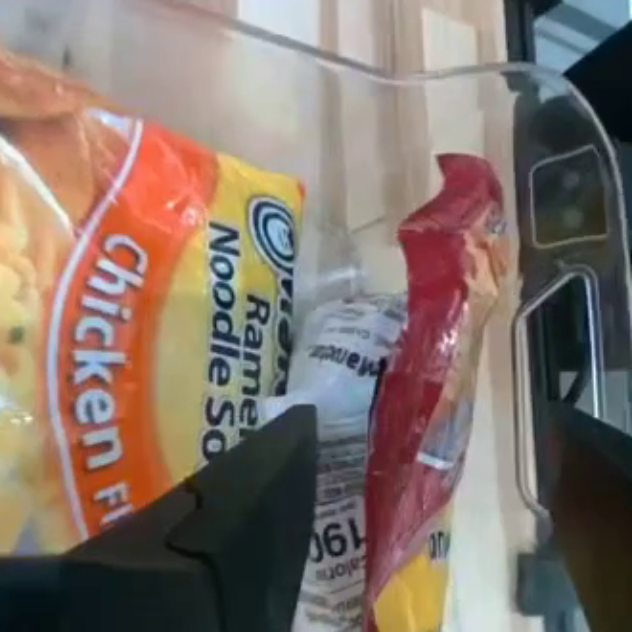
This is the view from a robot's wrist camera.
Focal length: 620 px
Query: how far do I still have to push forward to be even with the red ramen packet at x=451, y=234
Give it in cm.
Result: I'd say 1.8 centimeters.
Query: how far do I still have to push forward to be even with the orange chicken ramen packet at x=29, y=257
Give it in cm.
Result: I'd say 1.0 centimeters.
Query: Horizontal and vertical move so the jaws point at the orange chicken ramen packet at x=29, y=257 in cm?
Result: Adjust 7.3 centimeters to the left and 2.9 centimeters up.
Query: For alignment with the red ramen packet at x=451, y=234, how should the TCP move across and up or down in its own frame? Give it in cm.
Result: Aligning the claw with the red ramen packet at x=451, y=234 in the gripper's frame takes 0.3 centimeters to the right and 3.1 centimeters up.
